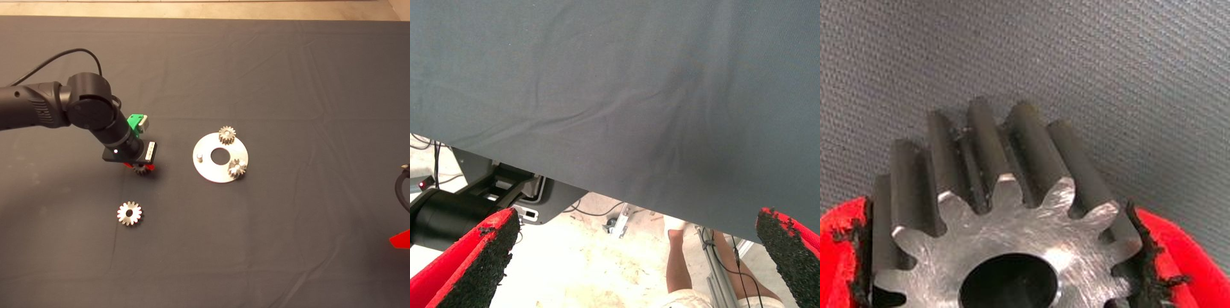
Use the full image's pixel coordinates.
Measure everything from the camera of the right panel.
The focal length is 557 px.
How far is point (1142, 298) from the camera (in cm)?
8.2
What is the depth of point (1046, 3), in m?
0.09
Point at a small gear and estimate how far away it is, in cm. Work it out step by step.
Position in the image: (999, 274)
Edges: (873, 243), (1139, 243)
Size in the image = 1139 − 873 = 266 px
Physical size ≈ 3.9 cm
Distance from the camera = focal length × physical size ÷ size in the image = 557 × 3.9 ÷ 266 = 8.2 cm
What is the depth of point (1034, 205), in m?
0.08
